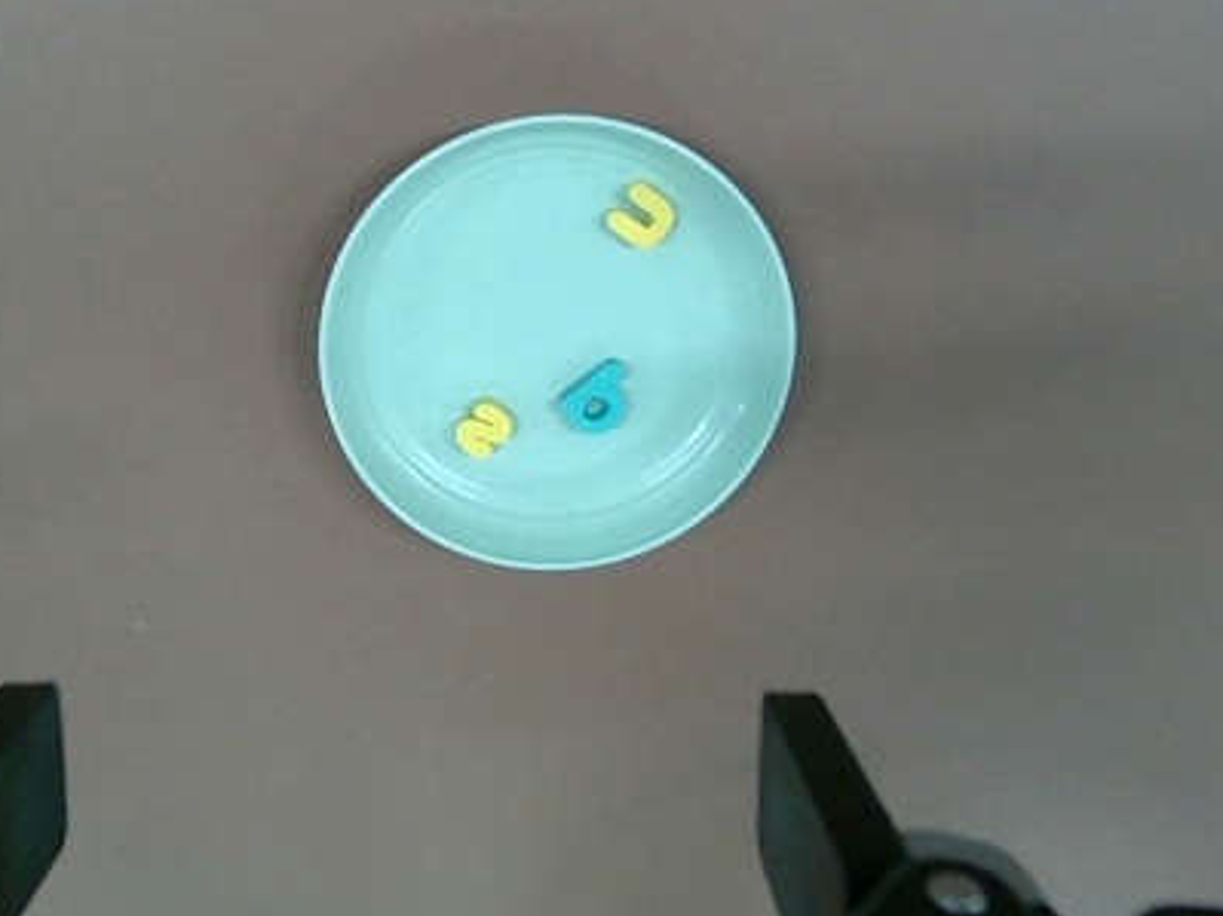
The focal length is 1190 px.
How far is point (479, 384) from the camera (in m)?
0.517
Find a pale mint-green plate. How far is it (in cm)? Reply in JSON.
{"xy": [482, 283], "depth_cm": 50.5}
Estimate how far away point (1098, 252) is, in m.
0.514
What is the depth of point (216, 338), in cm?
51.0
